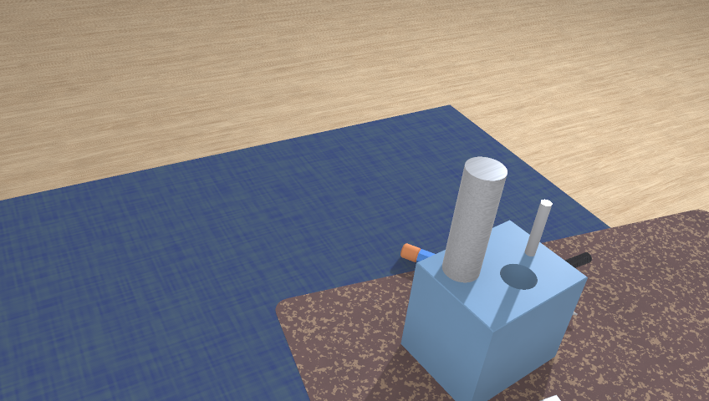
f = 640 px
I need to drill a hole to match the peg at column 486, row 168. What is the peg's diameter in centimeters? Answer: 2.1
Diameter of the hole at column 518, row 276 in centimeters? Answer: 2.0
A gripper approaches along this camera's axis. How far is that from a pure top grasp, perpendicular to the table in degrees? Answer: 53
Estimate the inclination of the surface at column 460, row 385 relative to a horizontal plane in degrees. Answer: 90
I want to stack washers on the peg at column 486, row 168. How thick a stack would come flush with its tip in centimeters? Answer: 6.6
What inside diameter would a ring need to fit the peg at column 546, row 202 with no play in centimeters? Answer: 0.6
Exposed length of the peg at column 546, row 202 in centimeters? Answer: 3.6
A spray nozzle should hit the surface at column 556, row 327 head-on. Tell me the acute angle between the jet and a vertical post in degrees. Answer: 90
